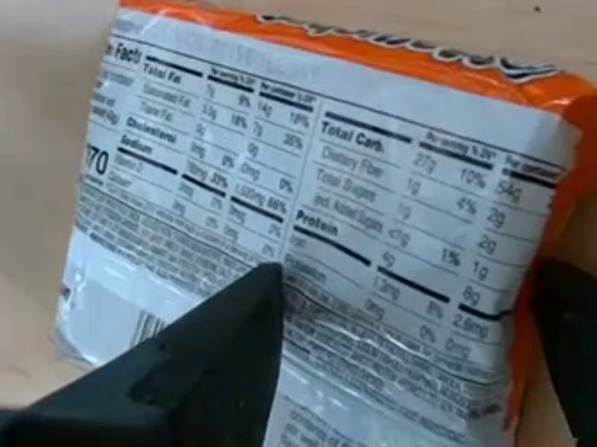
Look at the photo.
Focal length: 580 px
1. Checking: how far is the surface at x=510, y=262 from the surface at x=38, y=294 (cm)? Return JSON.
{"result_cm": 19.8}
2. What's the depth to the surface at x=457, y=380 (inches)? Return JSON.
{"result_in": 3.8}
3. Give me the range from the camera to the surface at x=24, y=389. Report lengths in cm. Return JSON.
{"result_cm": 24.2}
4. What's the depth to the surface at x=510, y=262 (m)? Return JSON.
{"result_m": 0.089}
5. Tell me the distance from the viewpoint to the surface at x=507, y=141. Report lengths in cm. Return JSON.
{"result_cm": 8.5}
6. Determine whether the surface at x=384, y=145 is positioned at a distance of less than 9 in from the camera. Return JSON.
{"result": true}
